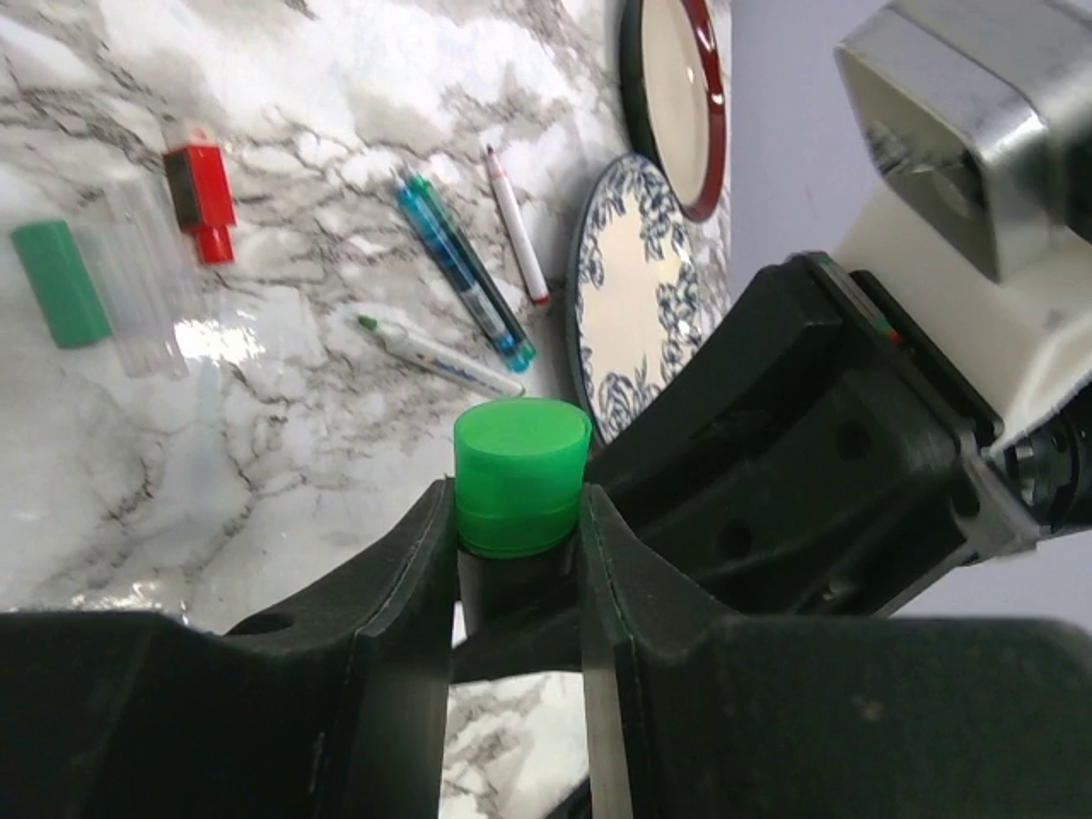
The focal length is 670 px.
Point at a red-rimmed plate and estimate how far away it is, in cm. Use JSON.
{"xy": [669, 58], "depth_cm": 53.4}
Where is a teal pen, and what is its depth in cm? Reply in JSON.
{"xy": [441, 238], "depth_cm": 28.9}
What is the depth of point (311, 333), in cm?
24.1
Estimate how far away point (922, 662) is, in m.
0.03
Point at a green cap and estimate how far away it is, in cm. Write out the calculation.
Position in the image: (521, 447)
Edge pixels: (522, 398), (522, 555)
Apparent size = 555 - 398 = 157 px
Real size: about 3.2 cm
Depth = focal length * real size / apparent size = 670 * 3.2 / 157 = 13.7 cm
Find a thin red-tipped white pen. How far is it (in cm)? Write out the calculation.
Position in the image: (524, 255)
Edge pixels: (486, 147), (543, 304)
Apparent size = sqrt((543 - 486)^2 + (304 - 147)^2) = 167 px
Real size: about 8.4 cm
Depth = focal length * real size / apparent size = 670 * 8.4 / 167 = 33.7 cm
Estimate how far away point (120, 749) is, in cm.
3.4
